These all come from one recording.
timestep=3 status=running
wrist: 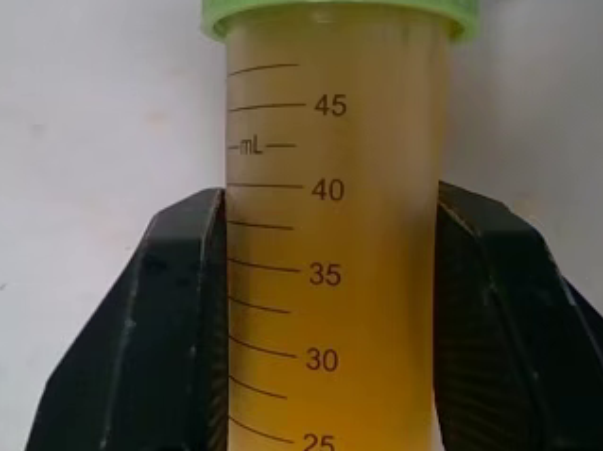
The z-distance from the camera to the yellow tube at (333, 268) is 85 millimeters.
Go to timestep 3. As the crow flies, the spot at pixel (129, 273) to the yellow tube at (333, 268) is 23 millimeters.
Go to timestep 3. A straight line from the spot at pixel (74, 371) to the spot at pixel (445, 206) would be 47 millimeters long.
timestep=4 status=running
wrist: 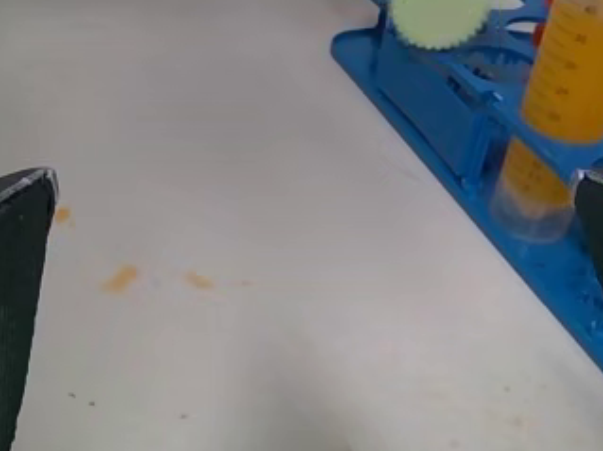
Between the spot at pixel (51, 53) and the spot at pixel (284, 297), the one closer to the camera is the spot at pixel (284, 297).
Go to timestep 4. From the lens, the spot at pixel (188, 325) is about 220 millimeters away.
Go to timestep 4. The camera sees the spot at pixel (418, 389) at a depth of 213 millimeters.
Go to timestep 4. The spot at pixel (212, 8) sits 371 millimeters from the camera.
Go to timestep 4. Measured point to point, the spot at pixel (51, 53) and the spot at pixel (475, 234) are 198 millimeters apart.
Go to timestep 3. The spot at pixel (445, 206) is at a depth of 91 millimeters.
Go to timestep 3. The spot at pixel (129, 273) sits 76 millimeters from the camera.
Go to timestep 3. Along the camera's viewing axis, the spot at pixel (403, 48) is 84 millimeters out.
